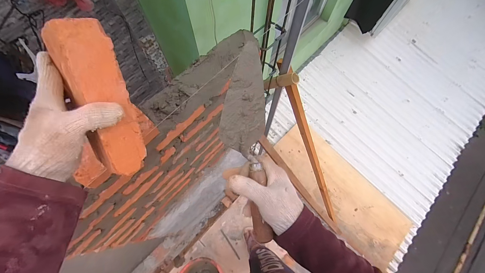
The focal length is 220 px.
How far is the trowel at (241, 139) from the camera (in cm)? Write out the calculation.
Opposite edges: (243, 42), (256, 240)
Real size ≈ 32.7 cm
Size in the image = √((256 − 243)² + (240 − 42)²) = 198 px
Depth = focal length × real size / size in the image = 220 × 32.7 / 198 = 36.3 cm
